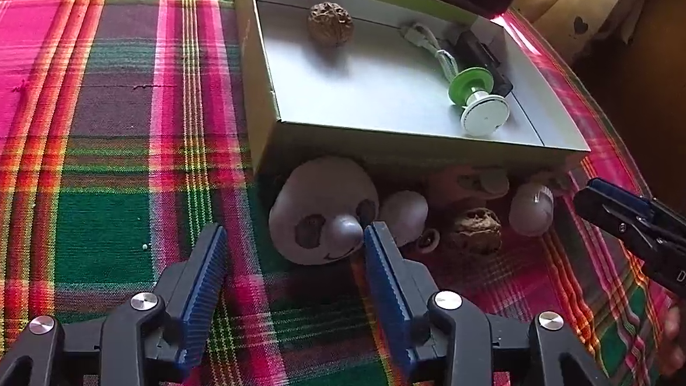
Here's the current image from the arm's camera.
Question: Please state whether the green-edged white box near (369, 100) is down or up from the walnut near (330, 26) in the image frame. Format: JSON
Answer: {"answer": "down"}

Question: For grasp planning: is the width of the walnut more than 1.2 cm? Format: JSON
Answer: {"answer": true}

